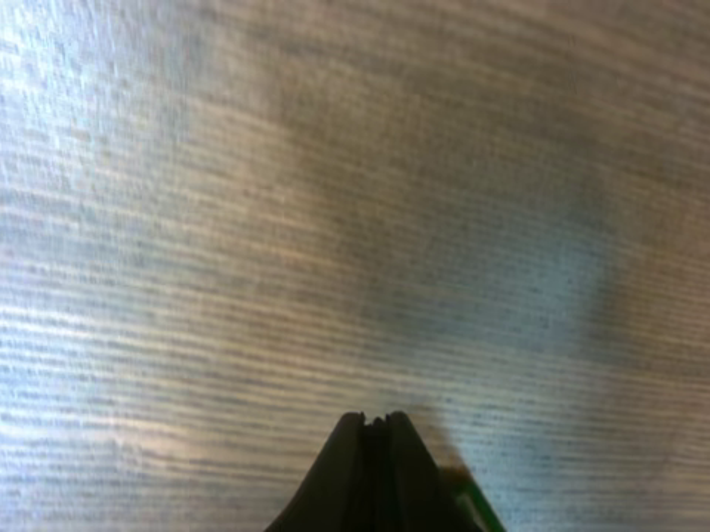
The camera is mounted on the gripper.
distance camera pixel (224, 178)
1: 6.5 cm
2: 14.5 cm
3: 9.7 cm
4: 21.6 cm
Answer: 3
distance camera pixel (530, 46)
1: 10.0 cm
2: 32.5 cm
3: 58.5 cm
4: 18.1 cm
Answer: 1
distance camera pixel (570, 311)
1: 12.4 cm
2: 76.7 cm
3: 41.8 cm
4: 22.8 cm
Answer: 1
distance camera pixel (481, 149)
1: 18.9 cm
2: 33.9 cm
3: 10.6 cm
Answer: 3
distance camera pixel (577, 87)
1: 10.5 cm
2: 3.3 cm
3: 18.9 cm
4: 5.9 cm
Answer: 1
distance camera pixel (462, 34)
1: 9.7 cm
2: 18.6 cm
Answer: 1
